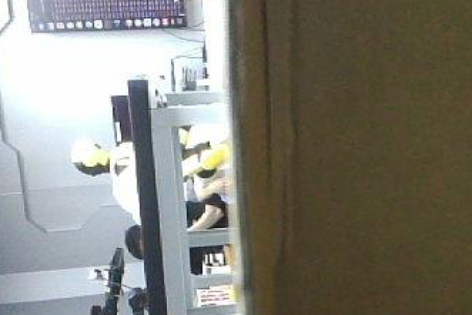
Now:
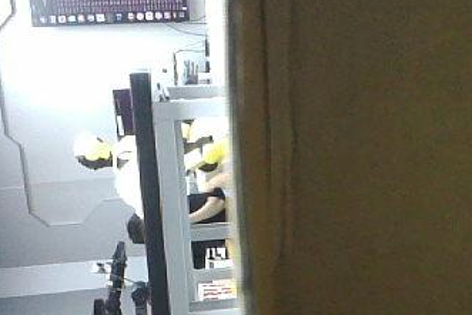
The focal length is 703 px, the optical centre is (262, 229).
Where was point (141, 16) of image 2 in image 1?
[139, 22]
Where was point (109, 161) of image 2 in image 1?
[106, 167]
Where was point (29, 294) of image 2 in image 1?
[26, 300]
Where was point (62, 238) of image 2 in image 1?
[59, 245]
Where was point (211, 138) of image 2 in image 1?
[209, 144]
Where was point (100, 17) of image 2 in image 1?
[98, 24]
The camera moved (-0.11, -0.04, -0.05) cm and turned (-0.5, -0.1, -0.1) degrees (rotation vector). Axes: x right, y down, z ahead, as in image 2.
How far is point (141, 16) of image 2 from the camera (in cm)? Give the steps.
Match in image 1: (139, 22)
Lens distortion: small
With the camera's turn undone = (139, 22) rotated by (0.5, 0.1, 0.1) degrees = (140, 15)
Parallax in x = 140 - 141 = -1 px, too small to triangulate
Depth ~ 493.8 cm
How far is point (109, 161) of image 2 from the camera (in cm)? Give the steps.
Match in image 1: (106, 167)
Lens distortion: small
With the camera's turn undone = (106, 167) rotated by (0.5, 0.1, 0.1) degrees = (107, 161)
Parallax in x = 107 - 109 = -2 px, too small to triangulate
Depth ~ 334.0 cm
